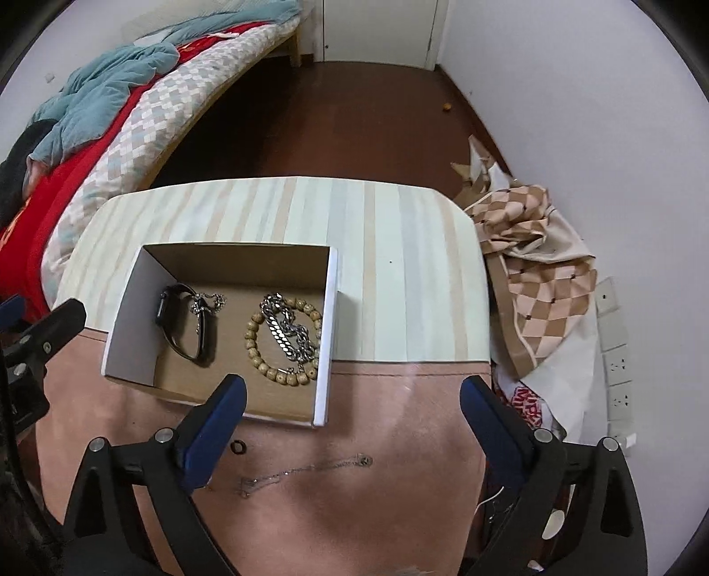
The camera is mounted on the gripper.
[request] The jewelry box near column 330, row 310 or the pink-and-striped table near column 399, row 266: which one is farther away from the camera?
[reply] The pink-and-striped table
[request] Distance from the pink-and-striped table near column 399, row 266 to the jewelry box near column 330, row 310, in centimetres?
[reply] 11.9 centimetres
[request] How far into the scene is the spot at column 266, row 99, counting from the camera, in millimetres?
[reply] 1186 millimetres
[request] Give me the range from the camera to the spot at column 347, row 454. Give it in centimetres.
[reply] 19.8 centimetres
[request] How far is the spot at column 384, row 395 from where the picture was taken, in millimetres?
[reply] 218 millimetres
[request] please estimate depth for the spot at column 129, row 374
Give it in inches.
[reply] 6.8 inches
